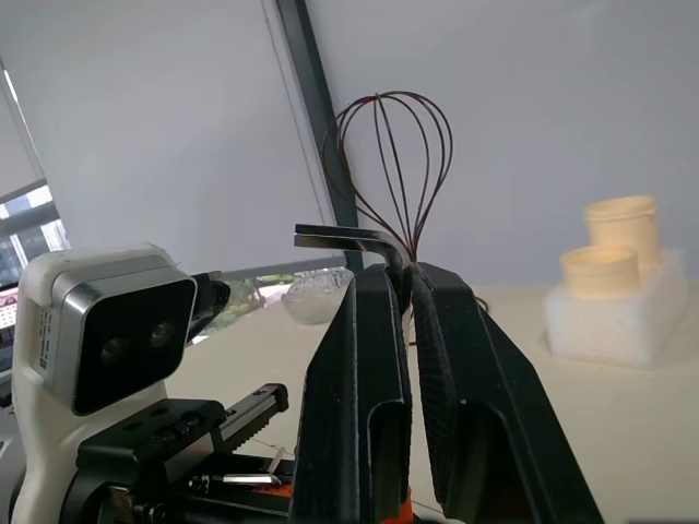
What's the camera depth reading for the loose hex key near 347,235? 4.3 inches
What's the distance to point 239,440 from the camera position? 6.0 inches
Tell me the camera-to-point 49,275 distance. 4.4 inches
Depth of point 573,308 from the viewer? 14.5 inches
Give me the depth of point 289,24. 31.8 inches
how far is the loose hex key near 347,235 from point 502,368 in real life 2.2 inches
